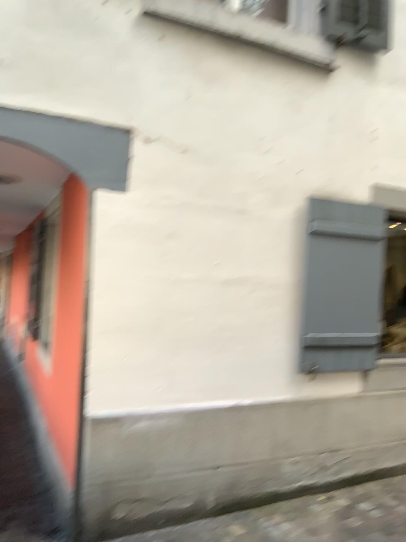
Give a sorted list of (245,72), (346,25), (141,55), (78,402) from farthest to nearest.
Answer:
(346,25) → (245,72) → (141,55) → (78,402)

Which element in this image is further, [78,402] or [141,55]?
[141,55]

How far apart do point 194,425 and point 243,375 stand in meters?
0.46

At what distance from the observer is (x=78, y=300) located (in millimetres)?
2523

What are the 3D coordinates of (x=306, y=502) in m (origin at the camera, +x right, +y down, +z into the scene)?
(0.69, 1.57, 3.05)

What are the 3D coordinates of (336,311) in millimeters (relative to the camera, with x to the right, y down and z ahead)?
(948, 299, 3232)

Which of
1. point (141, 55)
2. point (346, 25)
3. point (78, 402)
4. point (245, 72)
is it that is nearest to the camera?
point (78, 402)

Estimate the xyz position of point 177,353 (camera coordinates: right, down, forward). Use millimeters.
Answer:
(-161, 516, 2773)

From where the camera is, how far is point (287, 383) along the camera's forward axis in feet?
10.2

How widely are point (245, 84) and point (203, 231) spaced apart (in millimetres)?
1018

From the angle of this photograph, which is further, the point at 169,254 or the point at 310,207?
the point at 310,207

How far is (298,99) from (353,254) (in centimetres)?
116

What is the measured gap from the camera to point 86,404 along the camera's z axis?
2.52 meters

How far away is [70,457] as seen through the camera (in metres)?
2.51

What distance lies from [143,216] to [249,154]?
2.78ft

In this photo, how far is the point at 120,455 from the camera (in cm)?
258

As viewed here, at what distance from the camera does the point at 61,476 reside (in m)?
2.94

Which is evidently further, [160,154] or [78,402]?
[160,154]

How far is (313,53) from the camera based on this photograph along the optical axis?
3162mm

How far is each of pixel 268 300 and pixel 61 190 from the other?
5.35ft

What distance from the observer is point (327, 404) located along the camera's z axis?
323 cm

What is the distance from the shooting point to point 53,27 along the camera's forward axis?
2.47 meters

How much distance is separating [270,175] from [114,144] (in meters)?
1.07
